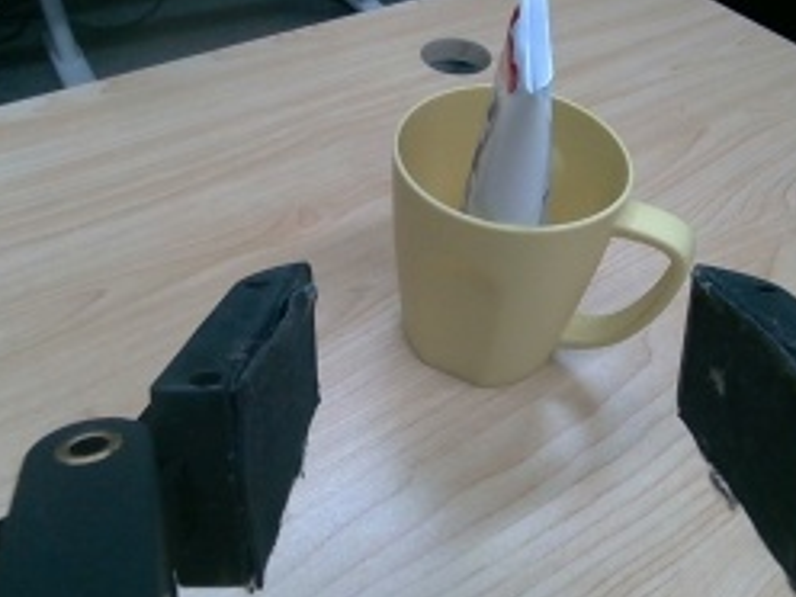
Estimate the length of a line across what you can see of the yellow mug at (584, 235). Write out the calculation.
Actual size ≈ 10.6 cm
Opposite edges: (396, 235), (691, 235)
Size in the image = 691 - 396 = 295 px
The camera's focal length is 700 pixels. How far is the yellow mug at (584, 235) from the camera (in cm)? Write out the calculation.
Depth = focal length · actual size / size in the image = 700 · 10.6 / 295 = 25.2 cm
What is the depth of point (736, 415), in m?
0.087
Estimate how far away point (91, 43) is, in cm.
165.4
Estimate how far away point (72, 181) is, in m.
0.372
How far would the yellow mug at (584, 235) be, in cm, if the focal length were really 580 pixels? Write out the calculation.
Depth = focal length · actual size / size in the image = 580 · 10.6 / 295 = 20.8 cm
